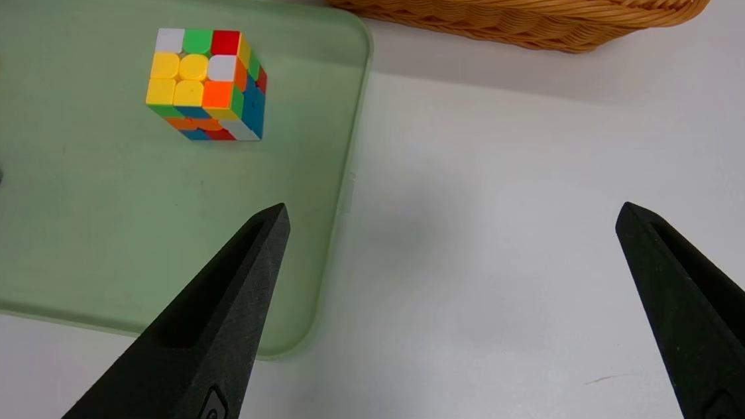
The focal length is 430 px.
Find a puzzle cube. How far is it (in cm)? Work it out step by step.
Location: (206, 94)
Edges: (149, 81), (266, 87)
Apparent size = sqrt((266 - 149)^2 + (87 - 81)^2) = 117 px
Real size: about 7.6 cm
Depth = focal length * real size / apparent size = 430 * 7.6 / 117 = 27.9 cm
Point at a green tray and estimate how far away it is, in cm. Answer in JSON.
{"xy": [123, 200], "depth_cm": 31.7}
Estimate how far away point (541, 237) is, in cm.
31.5
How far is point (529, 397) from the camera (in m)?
0.29
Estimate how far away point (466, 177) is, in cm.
32.4
